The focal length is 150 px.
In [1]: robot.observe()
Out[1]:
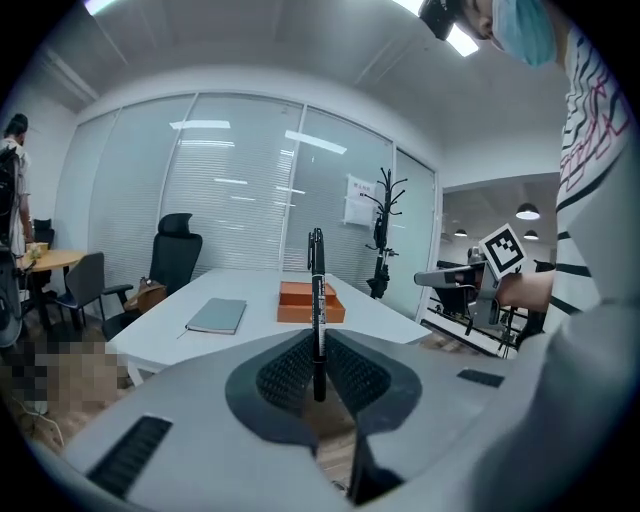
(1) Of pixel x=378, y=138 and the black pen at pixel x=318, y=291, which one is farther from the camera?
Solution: pixel x=378, y=138
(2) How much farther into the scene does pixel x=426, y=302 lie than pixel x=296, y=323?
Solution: about 1584 mm
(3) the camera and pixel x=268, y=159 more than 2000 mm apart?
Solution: no
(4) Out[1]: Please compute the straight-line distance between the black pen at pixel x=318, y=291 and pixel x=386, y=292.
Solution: about 1942 mm
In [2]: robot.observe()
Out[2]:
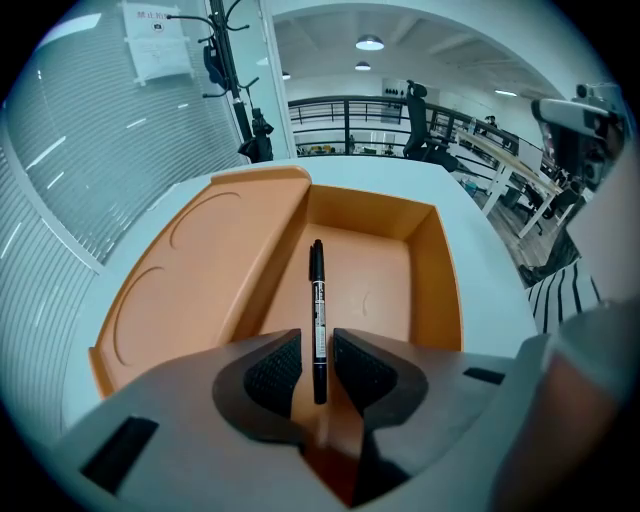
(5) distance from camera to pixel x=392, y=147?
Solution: about 1918 mm
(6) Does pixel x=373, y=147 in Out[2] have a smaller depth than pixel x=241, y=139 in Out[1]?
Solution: no
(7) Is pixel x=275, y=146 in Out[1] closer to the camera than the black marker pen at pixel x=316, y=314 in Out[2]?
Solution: no
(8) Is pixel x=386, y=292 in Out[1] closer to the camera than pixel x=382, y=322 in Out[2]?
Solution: no
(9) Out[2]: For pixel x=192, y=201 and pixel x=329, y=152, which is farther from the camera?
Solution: pixel x=329, y=152
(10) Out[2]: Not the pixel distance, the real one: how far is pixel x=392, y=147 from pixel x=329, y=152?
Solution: about 1011 mm
